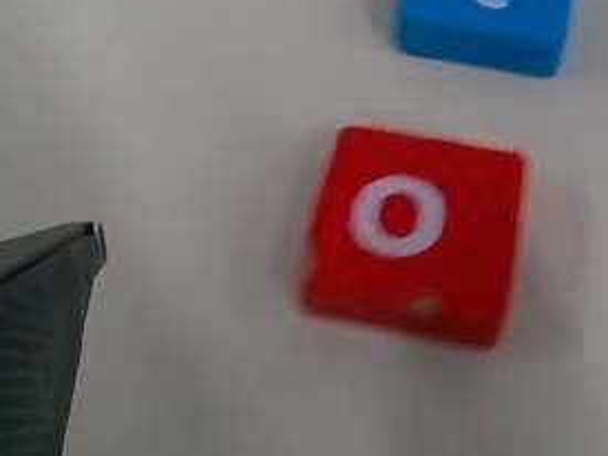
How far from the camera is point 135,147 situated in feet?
0.537

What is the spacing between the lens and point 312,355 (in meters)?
0.138

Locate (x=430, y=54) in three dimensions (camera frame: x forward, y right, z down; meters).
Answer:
(0.166, 0.024, -0.033)

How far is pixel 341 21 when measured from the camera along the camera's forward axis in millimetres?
177

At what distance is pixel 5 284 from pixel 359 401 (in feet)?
0.223

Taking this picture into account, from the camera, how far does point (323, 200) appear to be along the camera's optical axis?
0.137 metres

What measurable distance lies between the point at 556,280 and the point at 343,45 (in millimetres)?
64

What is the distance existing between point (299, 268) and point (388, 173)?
0.022 meters

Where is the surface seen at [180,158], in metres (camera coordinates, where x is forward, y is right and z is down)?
(0.161, -0.023, -0.013)

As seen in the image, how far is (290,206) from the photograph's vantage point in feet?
0.503

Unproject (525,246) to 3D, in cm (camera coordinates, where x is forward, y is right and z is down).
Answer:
(14.5, 3.7, 0.3)

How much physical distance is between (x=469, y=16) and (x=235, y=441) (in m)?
0.085

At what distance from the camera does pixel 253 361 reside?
13.8 centimetres

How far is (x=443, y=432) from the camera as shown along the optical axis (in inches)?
5.08

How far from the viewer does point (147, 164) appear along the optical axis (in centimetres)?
16.1

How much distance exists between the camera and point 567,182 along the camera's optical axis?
150 millimetres

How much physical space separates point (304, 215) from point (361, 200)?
1.8 centimetres
